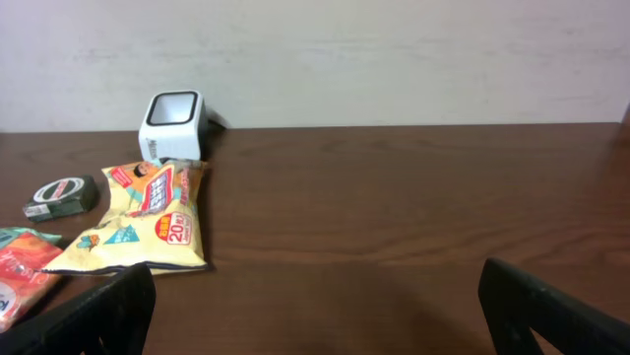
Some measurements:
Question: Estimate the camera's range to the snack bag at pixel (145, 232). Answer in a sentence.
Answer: Relative to the camera, the snack bag at pixel (145, 232) sits at a depth of 29.9 centimeters.

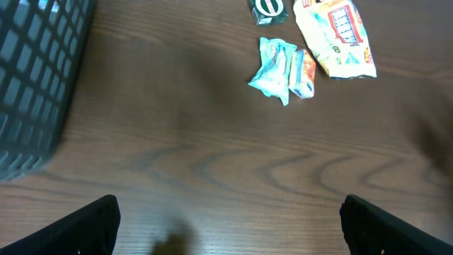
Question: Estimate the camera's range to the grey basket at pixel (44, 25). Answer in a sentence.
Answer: Relative to the camera, the grey basket sits at a depth of 24.9 centimeters.

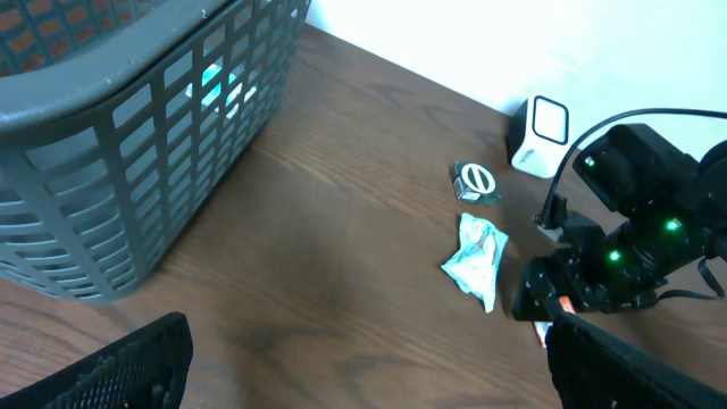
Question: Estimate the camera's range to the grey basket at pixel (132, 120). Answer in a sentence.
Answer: Relative to the camera, the grey basket at pixel (132, 120) sits at a depth of 17.9 centimeters.

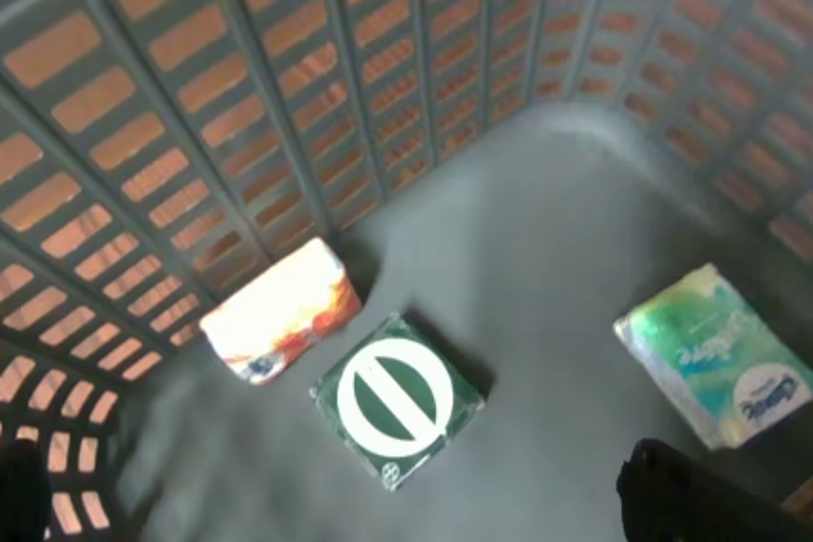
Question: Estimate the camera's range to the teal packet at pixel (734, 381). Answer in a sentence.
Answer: Relative to the camera, the teal packet at pixel (734, 381) sits at a depth of 27.3 centimeters.

